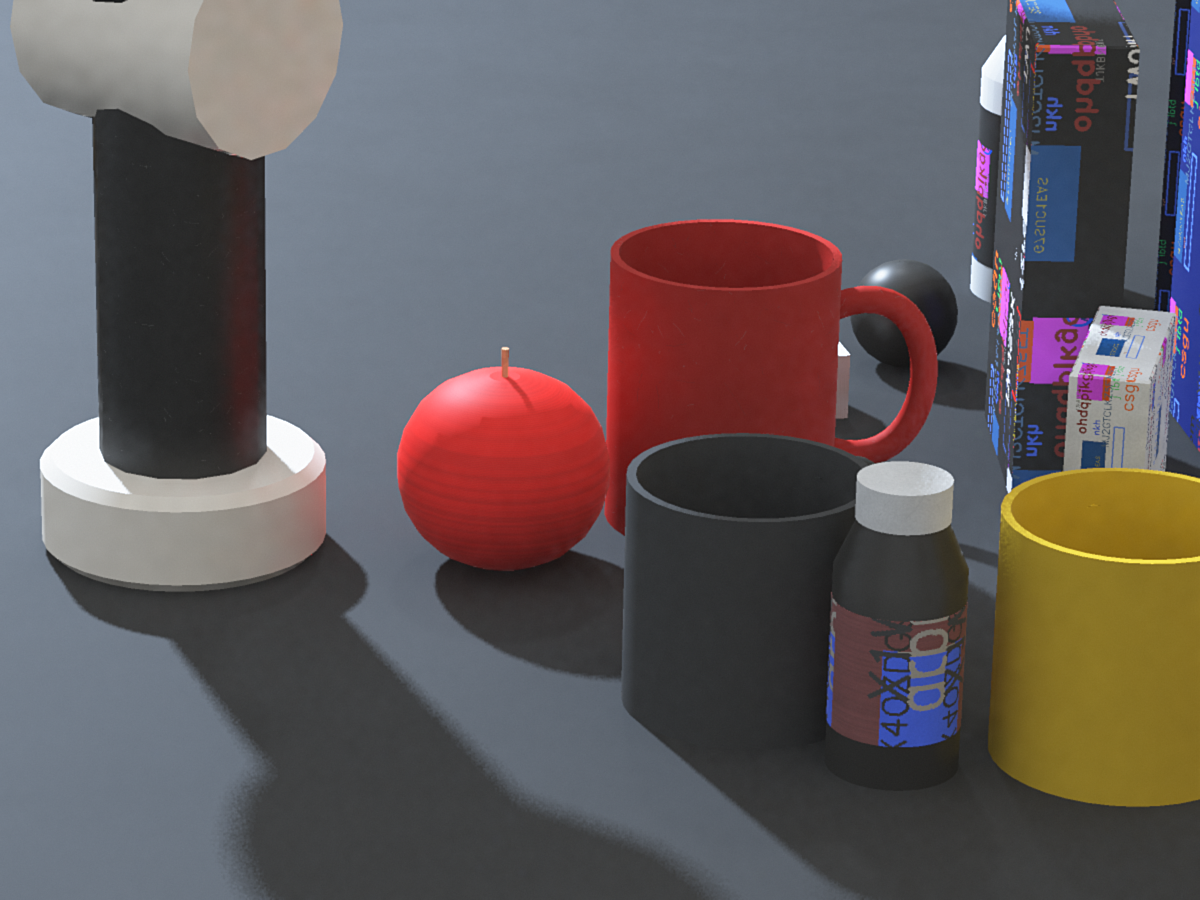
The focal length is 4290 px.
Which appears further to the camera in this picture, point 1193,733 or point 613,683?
point 613,683

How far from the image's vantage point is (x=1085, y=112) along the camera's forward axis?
152.9 centimetres

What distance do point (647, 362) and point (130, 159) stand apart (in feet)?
0.647

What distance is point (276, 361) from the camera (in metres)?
1.711

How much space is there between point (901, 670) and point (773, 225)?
279 millimetres

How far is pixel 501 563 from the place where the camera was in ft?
4.886

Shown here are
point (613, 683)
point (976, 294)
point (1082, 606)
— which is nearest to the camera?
point (1082, 606)

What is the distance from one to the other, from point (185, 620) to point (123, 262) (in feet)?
0.407

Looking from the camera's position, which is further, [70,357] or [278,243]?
[278,243]

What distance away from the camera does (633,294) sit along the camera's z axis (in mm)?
1508

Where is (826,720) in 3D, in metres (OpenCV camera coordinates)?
(0.072, 0.086, 1.358)

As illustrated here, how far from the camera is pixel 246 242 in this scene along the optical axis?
4.828ft

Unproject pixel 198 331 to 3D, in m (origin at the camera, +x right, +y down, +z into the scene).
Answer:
(-0.138, -0.041, 1.470)

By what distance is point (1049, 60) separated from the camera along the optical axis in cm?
152.2

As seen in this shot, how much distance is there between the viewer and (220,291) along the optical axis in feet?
4.819

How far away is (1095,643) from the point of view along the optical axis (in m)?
1.319

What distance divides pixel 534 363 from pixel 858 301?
0.218 meters
